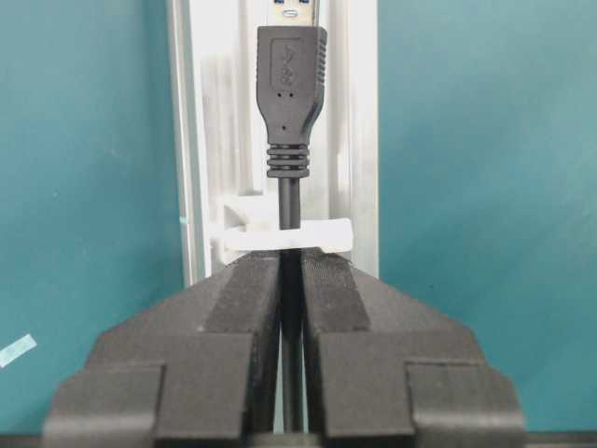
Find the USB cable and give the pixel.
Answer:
(289, 201)

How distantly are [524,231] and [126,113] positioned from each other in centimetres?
17.1

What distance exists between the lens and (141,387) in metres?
0.07

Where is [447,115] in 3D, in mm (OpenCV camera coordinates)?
(59, -45, 234)

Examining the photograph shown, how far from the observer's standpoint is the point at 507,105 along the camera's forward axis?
9.62 inches

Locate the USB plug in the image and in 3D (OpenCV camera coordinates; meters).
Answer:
[295, 90], at (0.000, -0.033, 0.142)

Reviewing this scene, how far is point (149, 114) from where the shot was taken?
0.19 metres

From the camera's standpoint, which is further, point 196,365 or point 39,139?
point 39,139

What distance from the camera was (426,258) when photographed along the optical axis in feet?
0.79

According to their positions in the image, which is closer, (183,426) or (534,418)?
(183,426)

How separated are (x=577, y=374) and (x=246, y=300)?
238 millimetres

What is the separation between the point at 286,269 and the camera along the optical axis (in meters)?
0.15

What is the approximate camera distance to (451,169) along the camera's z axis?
0.783 feet

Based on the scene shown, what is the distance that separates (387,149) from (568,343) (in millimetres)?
136

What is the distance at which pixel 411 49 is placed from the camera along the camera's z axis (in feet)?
0.73

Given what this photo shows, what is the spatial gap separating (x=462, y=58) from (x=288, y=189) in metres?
0.12

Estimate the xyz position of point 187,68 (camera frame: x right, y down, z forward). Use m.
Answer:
(-0.032, -0.050, 0.183)

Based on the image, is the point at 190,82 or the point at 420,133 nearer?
the point at 190,82

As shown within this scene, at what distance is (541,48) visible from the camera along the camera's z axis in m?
0.25
